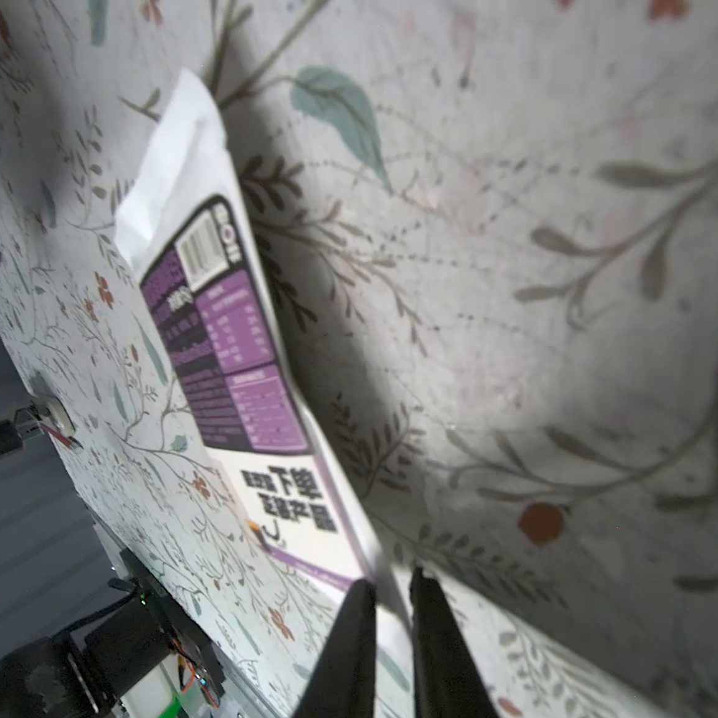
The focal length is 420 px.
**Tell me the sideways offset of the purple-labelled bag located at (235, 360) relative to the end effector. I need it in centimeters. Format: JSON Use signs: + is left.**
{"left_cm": 4.4}

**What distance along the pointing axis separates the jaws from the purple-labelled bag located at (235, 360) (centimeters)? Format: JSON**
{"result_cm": 3.6}

